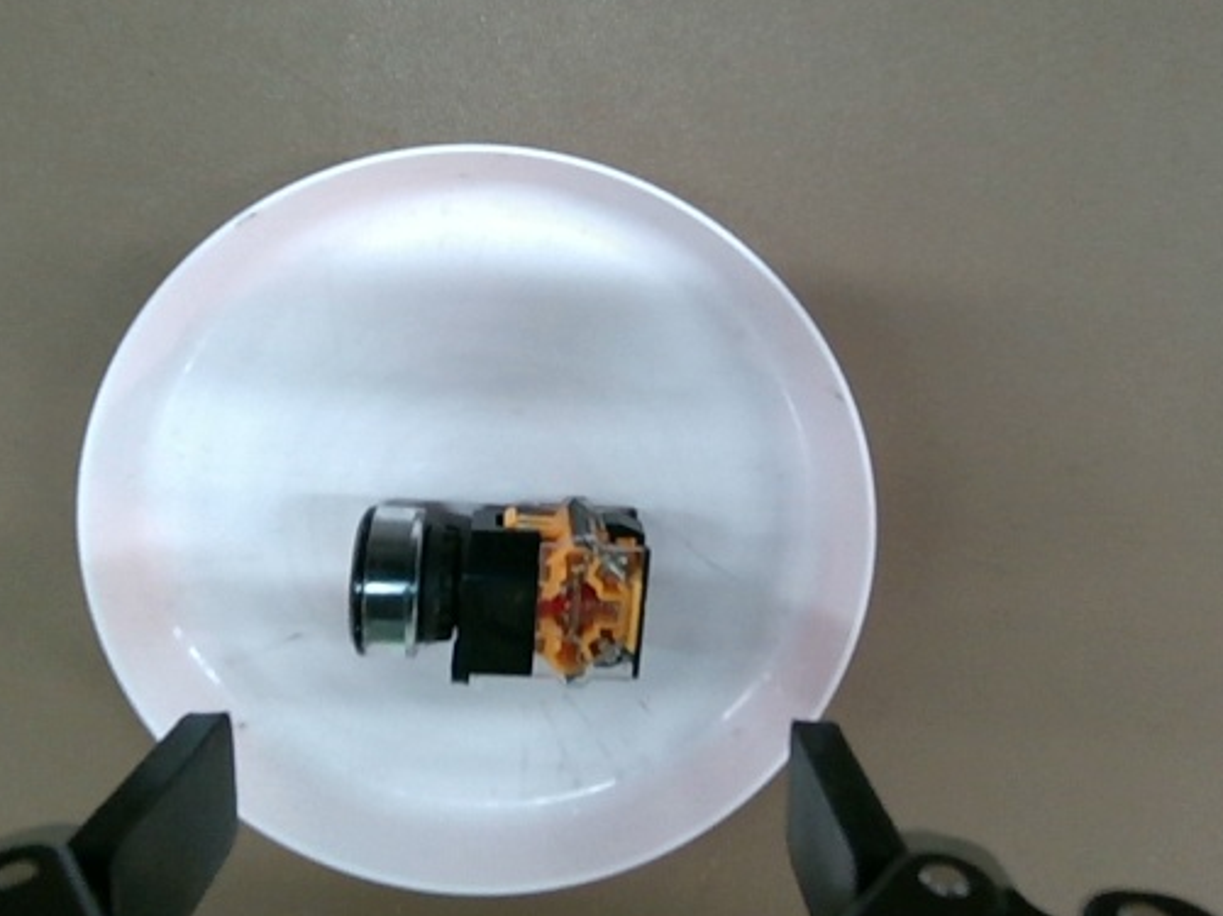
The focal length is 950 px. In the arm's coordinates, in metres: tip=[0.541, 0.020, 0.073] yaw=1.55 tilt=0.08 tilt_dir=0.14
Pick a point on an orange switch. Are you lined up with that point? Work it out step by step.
Orange switch: pixel (504, 592)
Going straight down, the gripper lands at: (528, 633)
Error right in the picture ~ -0.005 m
Error up in the picture ~ 0.009 m
Picture right, in the arm's axes = (cos(yaw), sin(yaw)) = (cos(1.55), sin(1.55)) = (0.021, 1.000)
Picture up, in the arm's axes = (-sin(yaw), cos(yaw)) = (-1.000, 0.021)
Move = error right * picture right + error up * picture up = -0.005 * (0.021, 1.000) + 0.009 * (-1.000, 0.021) = (-0.009, -0.005) m
Goal = tip + move = (0.541, 0.020) + (-0.009, -0.005) = (0.532, 0.015) m
Distance to move = sqrt((-0.009)**2 + (-0.005)**2) = 0.010 m
Lined up (within 0.02 m)? 0.010 < 0.02, so yes
